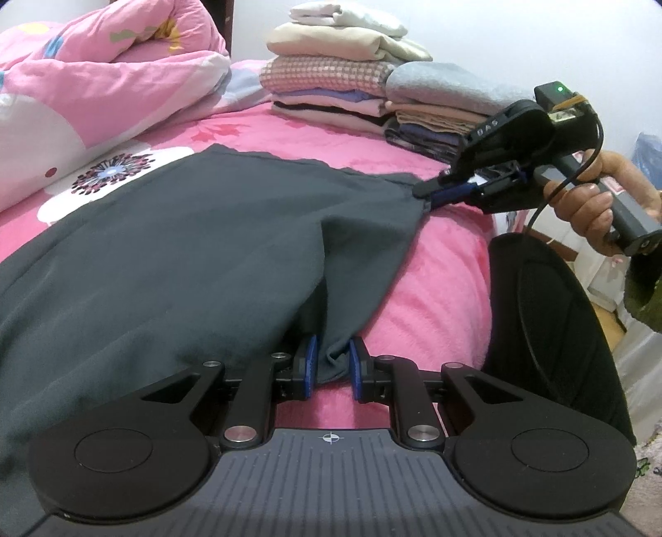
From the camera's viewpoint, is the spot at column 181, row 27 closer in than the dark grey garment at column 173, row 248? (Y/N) N.
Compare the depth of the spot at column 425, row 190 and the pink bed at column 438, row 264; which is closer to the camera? It looks like the pink bed at column 438, row 264 is nearer.
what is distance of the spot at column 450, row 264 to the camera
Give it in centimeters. Somewhere near 22.7cm.
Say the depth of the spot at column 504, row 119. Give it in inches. It's 8.0in away.
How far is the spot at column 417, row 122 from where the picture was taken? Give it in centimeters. Around 42.5cm.
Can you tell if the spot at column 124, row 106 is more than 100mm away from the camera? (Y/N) Y.
